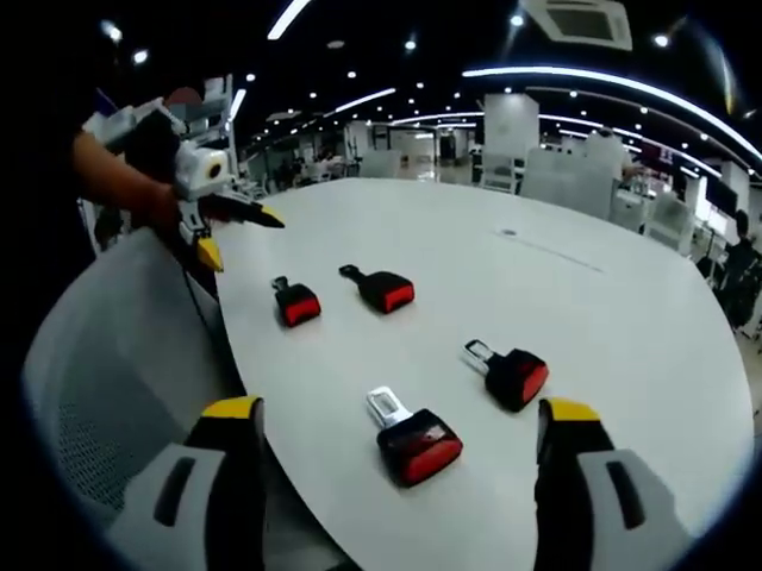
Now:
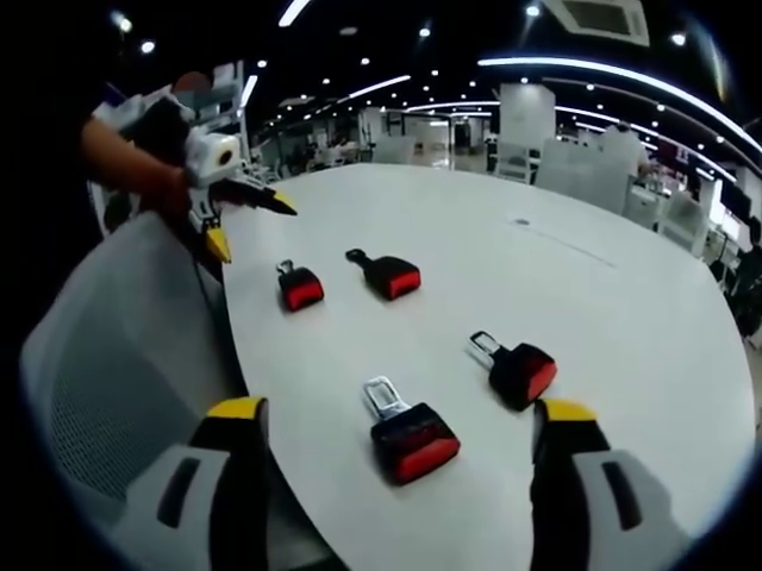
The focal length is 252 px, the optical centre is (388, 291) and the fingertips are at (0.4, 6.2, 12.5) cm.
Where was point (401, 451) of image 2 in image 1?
[406, 455]
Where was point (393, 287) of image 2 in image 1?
[388, 301]
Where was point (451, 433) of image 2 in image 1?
[454, 435]
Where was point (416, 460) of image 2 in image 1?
[422, 462]
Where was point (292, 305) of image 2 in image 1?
[290, 320]
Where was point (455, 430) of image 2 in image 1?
[457, 432]
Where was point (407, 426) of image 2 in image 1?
[411, 432]
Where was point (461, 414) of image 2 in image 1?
[461, 418]
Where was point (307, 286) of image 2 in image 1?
[304, 301]
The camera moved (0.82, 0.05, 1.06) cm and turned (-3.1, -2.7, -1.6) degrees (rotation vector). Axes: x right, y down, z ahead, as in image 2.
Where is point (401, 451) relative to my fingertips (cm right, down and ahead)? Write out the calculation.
Match in image 1: (406, 455)
Lens distortion: too large to triangulate
Estimated depth ≈ 13.4 cm
Right of the camera ≈ 0.8 cm
Down from the camera ≈ 9.9 cm
Offset = (right, down, depth) - fingertips = (0.8, 9.9, 13.4) - (0.4, 6.2, 12.5) = (0.4, 3.7, 0.9) cm
Would closing now pinch that exact spot? no
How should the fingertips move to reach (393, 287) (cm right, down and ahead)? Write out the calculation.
Match in image 1: (388, 301)
Lens distortion: small
Corrected for the turn = (388, 301) rotated by (3.1, 2.7, 1.6) degrees = (400, 288)
Shift in x = 400 - 393 = 7 px, too small to triangulate
Estimated depth ≈ 29.4 cm
Right of the camera = (x - centre x) · depth / focal length = (393 - 388) · 29.4 / 252 = 0.6 cm
Down from the camera = (y - centre y) · depth / focal length = (287 - 291) · 29.4 / 252 = -0.5 cm
Offset = (right, down, depth) - fingertips = (0.6, -0.5, 29.4) - (0.4, 6.2, 12.5) = (0.2, -6.7, 16.9) cm
Would closing now pinch that exact spot? no
